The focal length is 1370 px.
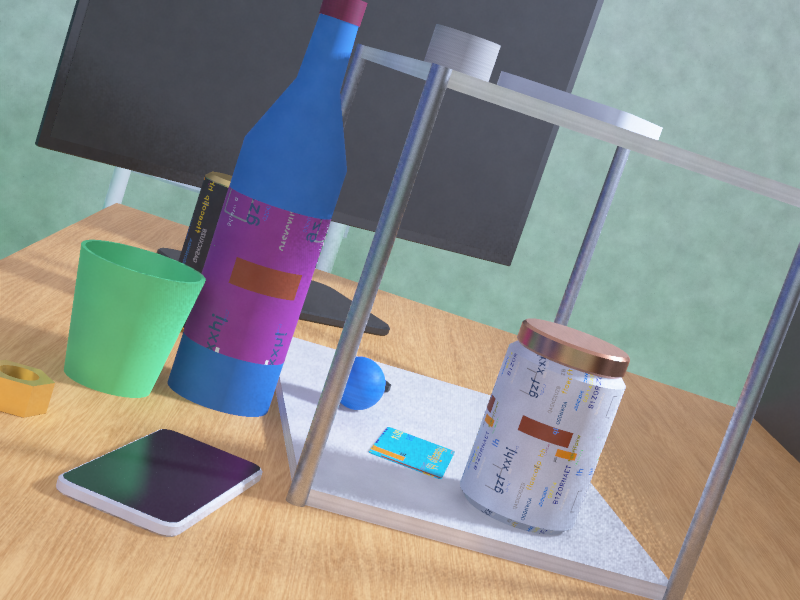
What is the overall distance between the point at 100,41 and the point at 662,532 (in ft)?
2.185

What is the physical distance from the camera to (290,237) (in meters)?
0.947

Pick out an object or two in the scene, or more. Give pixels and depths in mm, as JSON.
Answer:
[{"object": "jar", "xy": [544, 427], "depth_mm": 876}, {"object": "phone", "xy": [160, 481], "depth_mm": 764}]

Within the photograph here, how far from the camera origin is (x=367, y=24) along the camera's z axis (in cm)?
139.4

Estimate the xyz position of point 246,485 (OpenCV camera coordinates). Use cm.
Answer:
(-9.1, 11.0, 81.6)

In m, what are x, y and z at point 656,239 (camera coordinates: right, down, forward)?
(0.746, -0.176, 3.993)

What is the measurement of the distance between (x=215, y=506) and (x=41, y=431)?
4.72 inches

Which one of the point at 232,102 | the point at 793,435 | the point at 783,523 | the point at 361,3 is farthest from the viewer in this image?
the point at 793,435

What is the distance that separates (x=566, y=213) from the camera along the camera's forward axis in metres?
3.953

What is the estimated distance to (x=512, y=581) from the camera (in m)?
0.822

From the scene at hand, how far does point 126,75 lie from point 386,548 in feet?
2.115

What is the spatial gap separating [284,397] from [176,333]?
11.9 cm

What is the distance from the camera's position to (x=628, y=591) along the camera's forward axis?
874 mm

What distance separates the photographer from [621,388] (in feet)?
2.927

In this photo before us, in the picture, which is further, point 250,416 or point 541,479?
point 250,416

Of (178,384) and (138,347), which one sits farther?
(178,384)

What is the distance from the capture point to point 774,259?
13.246 feet

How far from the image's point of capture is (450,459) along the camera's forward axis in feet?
3.279
